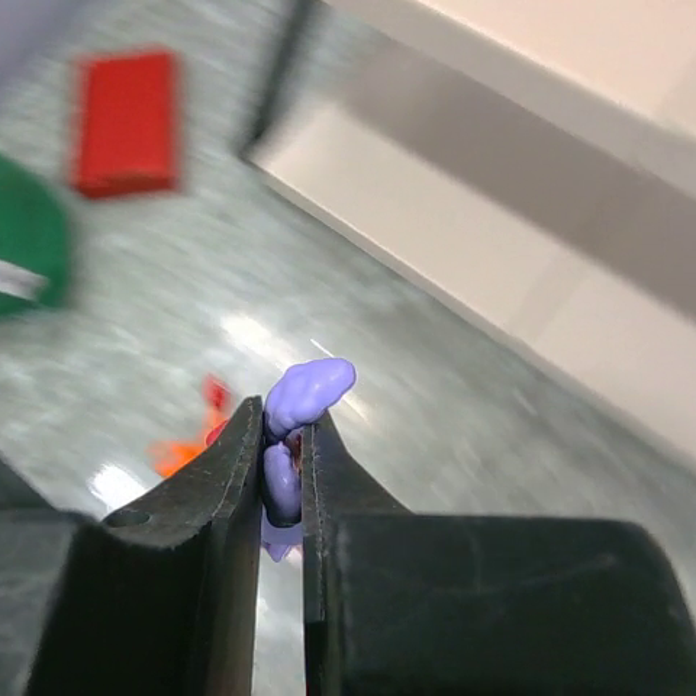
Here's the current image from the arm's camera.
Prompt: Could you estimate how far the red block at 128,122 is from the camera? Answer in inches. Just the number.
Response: 18.1

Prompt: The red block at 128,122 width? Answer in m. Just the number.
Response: 0.092

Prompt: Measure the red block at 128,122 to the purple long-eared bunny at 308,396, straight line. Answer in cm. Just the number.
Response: 41.1

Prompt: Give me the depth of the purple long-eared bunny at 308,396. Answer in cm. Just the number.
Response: 12.6

